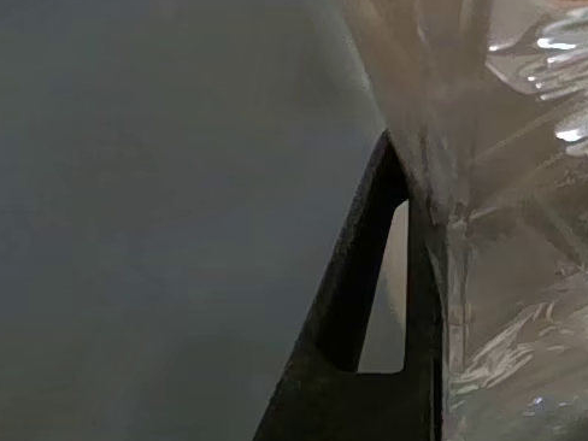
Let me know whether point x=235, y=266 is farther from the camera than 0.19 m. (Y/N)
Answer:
Y
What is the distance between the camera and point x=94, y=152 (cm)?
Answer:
33.2
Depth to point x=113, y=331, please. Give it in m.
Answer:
0.396
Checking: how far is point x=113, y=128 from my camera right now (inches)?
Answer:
12.8
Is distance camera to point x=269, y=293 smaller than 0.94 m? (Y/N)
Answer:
Y
